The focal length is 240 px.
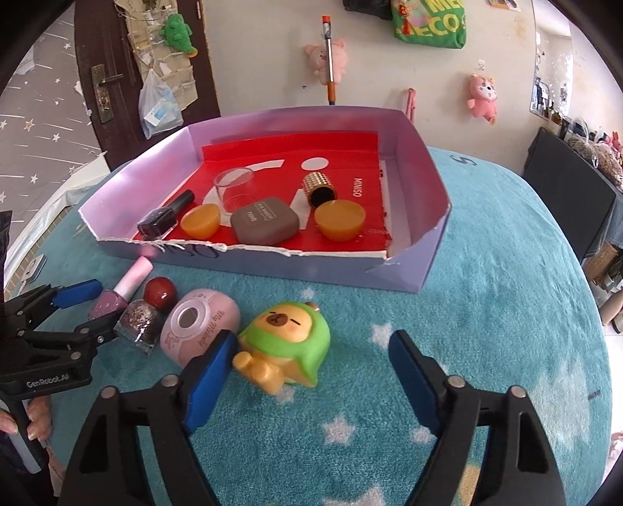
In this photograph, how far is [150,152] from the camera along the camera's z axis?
0.23 metres

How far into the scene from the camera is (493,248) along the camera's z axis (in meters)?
0.16

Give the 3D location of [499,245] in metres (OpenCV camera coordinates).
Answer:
(0.165, -0.022, 0.163)

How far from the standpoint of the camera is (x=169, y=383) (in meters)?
0.07

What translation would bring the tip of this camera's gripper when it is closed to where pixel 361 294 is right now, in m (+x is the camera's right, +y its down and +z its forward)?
(0.030, -0.021, 0.017)

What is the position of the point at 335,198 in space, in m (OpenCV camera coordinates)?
(0.019, -0.060, 0.194)

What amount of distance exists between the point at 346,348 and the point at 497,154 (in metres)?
1.41

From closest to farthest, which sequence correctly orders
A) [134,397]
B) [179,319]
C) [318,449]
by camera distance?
[134,397] < [318,449] < [179,319]

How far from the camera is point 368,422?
0.318 ft

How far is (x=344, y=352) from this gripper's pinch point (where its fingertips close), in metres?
0.02

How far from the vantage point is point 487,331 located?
11.7 centimetres

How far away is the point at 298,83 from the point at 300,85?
0.034ft

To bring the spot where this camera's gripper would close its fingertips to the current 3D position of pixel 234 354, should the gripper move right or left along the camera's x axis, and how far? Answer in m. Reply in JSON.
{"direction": "left", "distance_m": 0.038}

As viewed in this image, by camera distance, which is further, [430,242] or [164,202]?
[164,202]

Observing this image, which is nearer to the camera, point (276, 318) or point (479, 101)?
point (276, 318)

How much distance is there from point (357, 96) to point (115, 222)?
115.7 centimetres

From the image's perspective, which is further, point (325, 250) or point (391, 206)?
point (391, 206)

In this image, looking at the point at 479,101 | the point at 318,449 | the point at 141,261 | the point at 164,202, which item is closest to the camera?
the point at 318,449

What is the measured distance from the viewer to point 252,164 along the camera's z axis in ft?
0.93

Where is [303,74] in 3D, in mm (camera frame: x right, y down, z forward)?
(-43, -971, 888)

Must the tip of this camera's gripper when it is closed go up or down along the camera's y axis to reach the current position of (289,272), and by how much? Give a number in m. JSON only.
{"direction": "up", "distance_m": 0.035}

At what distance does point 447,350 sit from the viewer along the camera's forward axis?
115 millimetres

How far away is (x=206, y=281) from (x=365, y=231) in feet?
0.41

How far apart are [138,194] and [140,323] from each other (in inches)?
7.98

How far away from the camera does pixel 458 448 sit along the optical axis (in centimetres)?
4.0

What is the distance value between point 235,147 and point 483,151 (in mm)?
1280

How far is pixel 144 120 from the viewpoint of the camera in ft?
2.01
